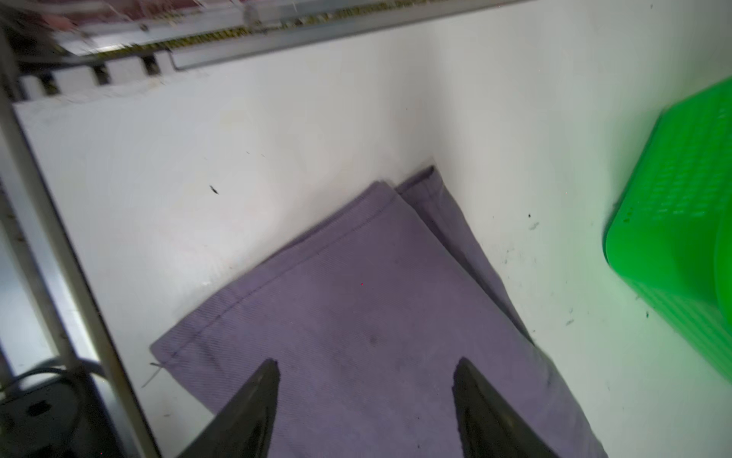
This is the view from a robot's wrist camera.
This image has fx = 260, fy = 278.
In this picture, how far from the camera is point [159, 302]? roughly 0.167 meters
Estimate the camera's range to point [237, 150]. roughly 0.178 meters
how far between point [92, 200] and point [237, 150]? roughly 0.089 meters
